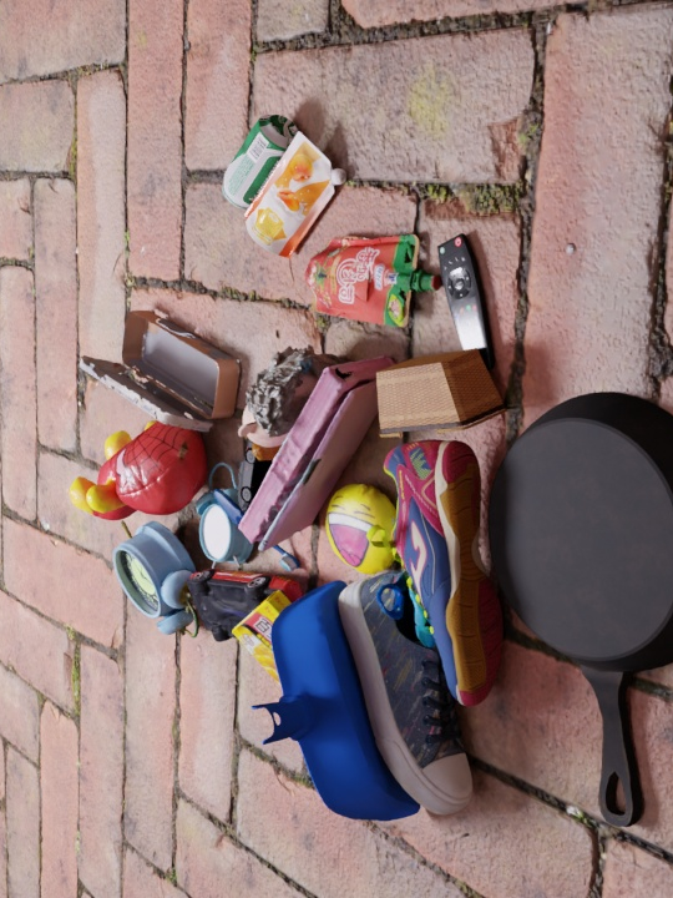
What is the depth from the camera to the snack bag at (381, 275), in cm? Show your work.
Opposite edges: (305, 278), (440, 279)
True span parallel to the image plane ≈ 12.9 cm
Span in the image = √((440 - 305)² + (279 - 278)²) = 135 px
Focal length ≈ 1140 px
Distance from the camera = focal length × true span / span in the image = 1140 × 12.9 / 135 = 108.9 cm
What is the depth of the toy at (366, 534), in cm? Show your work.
Opposite edges: (362, 483), (362, 574)
True span parallel to the image plane ≈ 9.0 cm
Span in the image = 574 - 483 = 91 px
Distance from the camera = focal length × true span / span in the image = 1140 × 9.0 / 91 = 112.7 cm
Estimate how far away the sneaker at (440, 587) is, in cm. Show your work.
Opposite edges: (425, 440), (468, 707)
True span parallel to the image plane ≈ 24.2 cm
Span in the image = √((468 - 425)² + (707 - 440)²) = 270 px
Distance from the camera = focal length × true span / span in the image = 1140 × 24.2 / 270 = 102.2 cm
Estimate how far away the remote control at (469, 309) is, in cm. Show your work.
Opposite edges: (455, 236), (491, 369)
True span parallel to the image plane ≈ 12.3 cm
Span in the image = √((491 - 455)² + (369 - 236)²) = 138 px
Distance from the camera = focal length × true span / span in the image = 1140 × 12.3 / 138 = 101.6 cm
